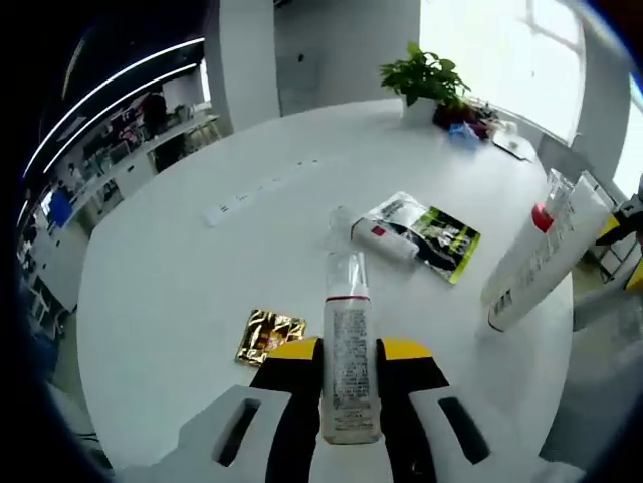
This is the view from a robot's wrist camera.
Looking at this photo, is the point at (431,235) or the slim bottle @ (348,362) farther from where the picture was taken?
the point at (431,235)
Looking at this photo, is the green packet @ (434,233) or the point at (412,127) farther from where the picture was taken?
the point at (412,127)
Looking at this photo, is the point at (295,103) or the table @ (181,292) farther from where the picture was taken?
the point at (295,103)
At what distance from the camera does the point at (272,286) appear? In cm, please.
about 23.3 centimetres
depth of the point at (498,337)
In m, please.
about 0.176 metres
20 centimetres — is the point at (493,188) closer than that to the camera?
no
